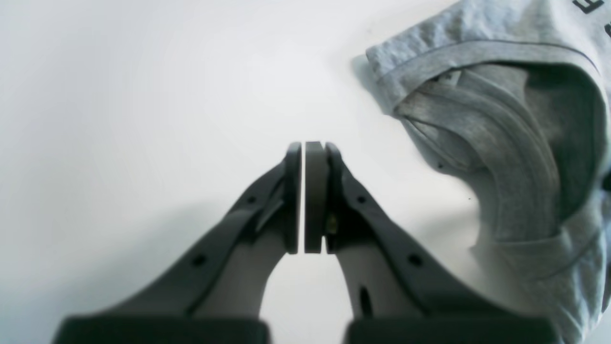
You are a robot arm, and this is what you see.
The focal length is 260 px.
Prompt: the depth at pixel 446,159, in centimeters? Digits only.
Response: 18.9

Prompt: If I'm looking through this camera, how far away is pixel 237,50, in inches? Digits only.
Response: 8.6

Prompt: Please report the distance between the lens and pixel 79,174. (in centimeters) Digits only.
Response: 20.7

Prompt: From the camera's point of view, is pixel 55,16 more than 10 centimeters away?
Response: yes

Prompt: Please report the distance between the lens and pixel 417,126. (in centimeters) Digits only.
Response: 19.5

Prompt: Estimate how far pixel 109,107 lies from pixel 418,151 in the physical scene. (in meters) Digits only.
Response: 0.254

